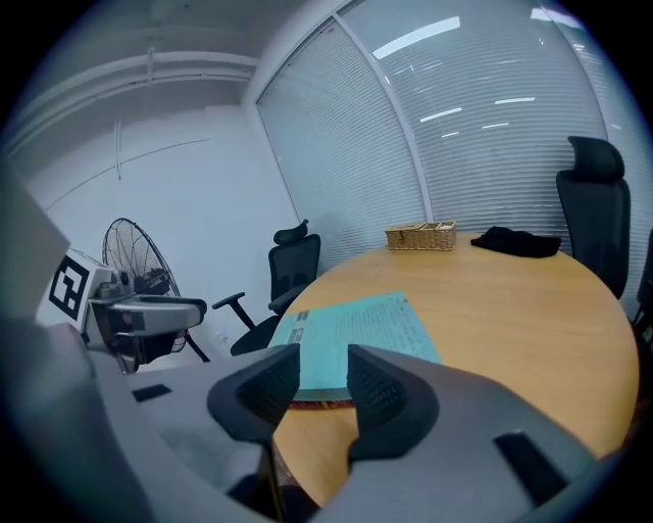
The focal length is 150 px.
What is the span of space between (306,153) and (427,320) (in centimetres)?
124.7

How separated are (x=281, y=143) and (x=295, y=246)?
0.922 metres

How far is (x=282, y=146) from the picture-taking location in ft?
3.629

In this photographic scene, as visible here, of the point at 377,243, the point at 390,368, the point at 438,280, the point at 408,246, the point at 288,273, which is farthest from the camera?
the point at 288,273

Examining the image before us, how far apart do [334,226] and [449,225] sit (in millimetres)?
792

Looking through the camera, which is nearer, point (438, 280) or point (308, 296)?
point (438, 280)

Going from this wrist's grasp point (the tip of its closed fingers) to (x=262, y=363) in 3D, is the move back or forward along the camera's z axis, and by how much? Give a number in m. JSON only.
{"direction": "back", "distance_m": 0.036}

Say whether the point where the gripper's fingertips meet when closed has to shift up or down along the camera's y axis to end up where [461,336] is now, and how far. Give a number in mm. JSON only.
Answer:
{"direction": "down", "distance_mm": 73}

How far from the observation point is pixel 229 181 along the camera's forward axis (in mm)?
1069

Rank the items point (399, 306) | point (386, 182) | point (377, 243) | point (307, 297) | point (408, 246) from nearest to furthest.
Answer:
point (399, 306) < point (307, 297) < point (408, 246) < point (386, 182) < point (377, 243)

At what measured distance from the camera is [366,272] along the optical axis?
1.903 ft

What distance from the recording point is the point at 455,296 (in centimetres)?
29.6

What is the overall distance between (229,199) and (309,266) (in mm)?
879

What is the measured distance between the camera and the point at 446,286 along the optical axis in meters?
0.341

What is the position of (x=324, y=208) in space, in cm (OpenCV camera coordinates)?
(-1.6, -43.7, 114.7)

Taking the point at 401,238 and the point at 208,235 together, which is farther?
the point at 208,235

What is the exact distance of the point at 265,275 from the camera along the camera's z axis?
1.308m

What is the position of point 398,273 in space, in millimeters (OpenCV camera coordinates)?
(240, 26, 490)

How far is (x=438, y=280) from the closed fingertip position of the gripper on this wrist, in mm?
416

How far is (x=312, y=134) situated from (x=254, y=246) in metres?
0.984

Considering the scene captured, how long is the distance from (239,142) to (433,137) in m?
1.498

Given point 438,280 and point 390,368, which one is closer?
point 390,368

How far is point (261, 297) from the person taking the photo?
1.301 metres

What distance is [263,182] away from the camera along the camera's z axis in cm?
121.3

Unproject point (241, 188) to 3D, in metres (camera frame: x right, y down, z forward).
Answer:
(-0.725, -0.653, 1.126)

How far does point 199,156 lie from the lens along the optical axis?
910 millimetres

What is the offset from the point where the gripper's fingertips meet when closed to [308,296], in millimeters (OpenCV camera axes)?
(-60, 61, 446)
